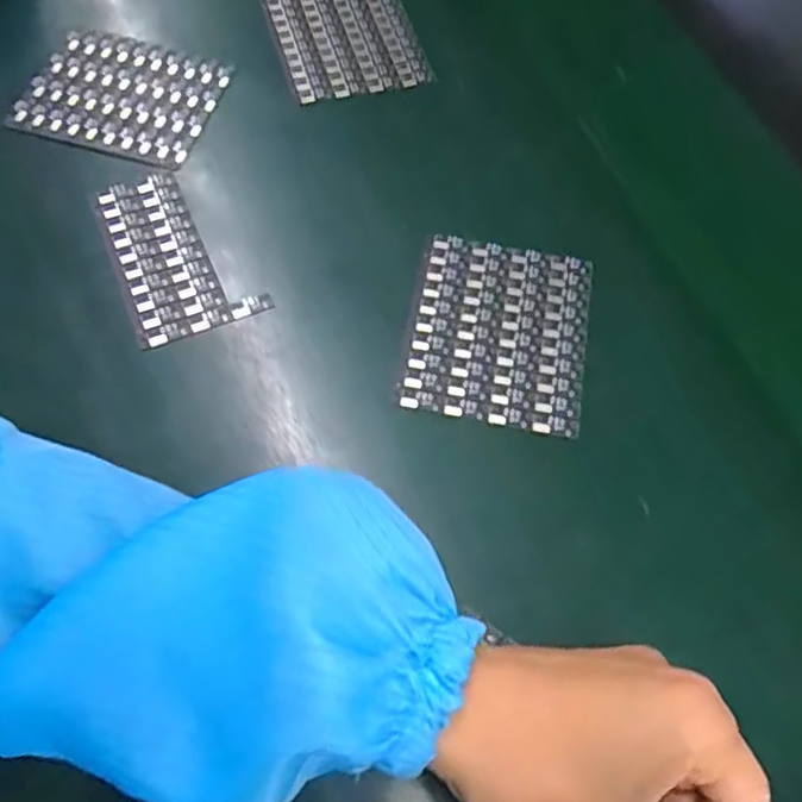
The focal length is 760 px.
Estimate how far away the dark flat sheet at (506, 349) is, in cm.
35.9
